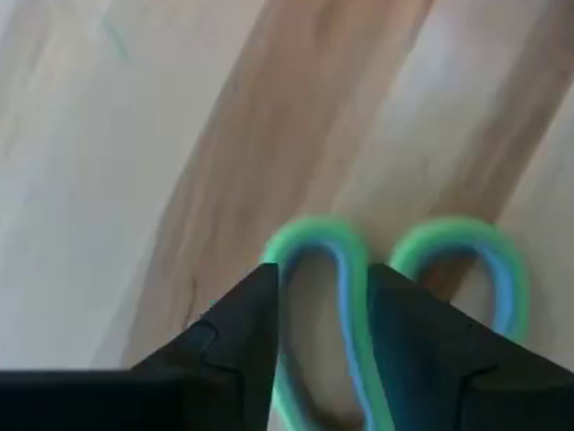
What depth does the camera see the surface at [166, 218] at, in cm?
13.2 cm
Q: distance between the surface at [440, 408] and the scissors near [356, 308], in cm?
5.3 cm
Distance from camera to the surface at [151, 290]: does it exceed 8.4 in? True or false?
false
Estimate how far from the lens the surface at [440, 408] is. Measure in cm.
6.6 cm
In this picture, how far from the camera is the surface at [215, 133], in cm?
13.0 cm
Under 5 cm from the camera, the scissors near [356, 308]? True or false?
false
